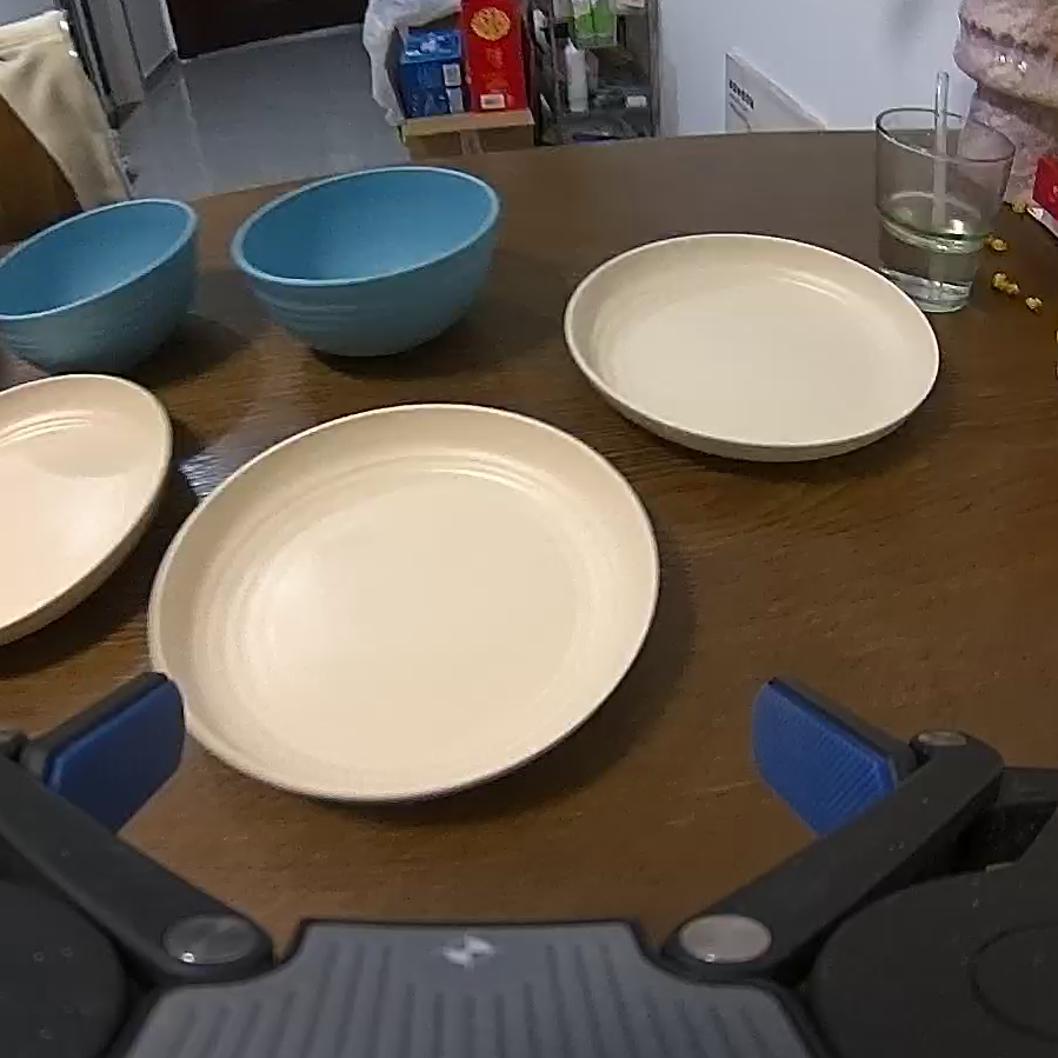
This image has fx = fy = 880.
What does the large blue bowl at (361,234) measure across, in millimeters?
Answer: Just about 129 millimeters.
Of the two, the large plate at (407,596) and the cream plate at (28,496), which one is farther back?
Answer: The cream plate is deeper.
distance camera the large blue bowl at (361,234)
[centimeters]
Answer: Estimated at 53.5 centimeters.
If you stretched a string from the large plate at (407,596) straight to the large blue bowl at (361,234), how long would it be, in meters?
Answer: roughly 0.275 meters
